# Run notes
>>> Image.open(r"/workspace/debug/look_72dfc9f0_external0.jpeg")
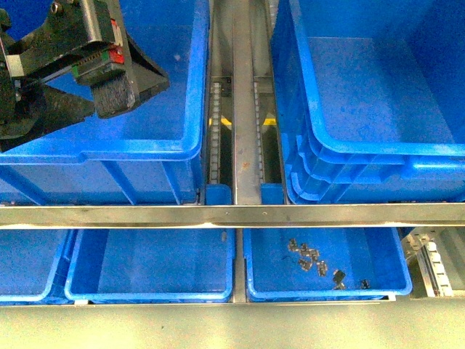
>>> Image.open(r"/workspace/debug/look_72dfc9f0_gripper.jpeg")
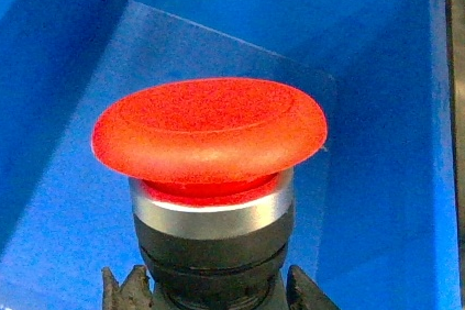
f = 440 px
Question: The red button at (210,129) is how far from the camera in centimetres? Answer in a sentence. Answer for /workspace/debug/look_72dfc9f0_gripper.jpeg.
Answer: The red button at (210,129) sits about 6.9 cm away.

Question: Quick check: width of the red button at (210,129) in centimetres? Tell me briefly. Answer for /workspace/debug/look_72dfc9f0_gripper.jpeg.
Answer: About 4.0 cm, judging by the image.

